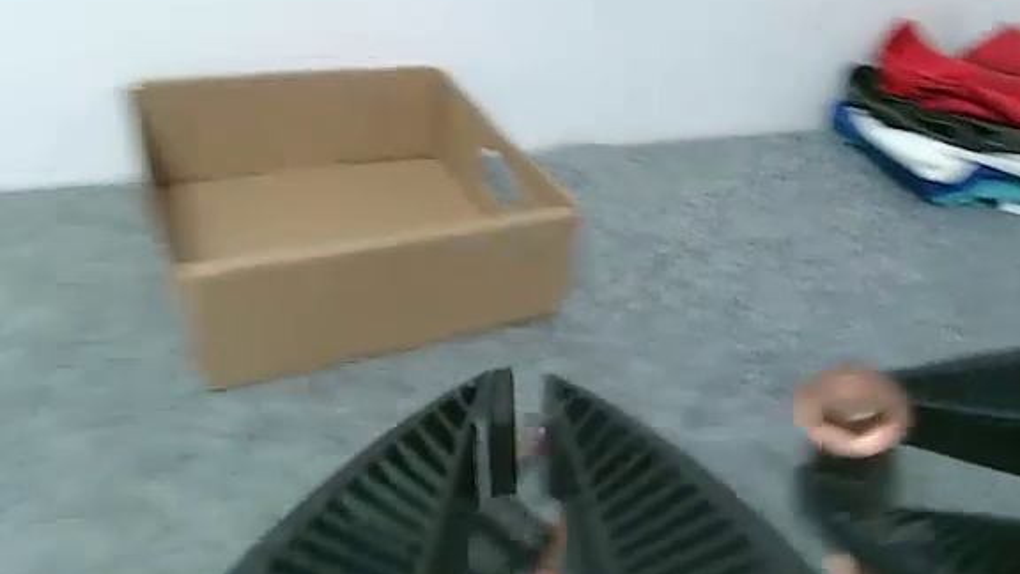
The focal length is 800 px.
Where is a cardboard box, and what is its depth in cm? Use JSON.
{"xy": [337, 225], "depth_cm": 47.9}
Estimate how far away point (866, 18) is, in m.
0.709
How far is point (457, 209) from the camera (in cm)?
51.3
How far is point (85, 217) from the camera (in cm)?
45.1
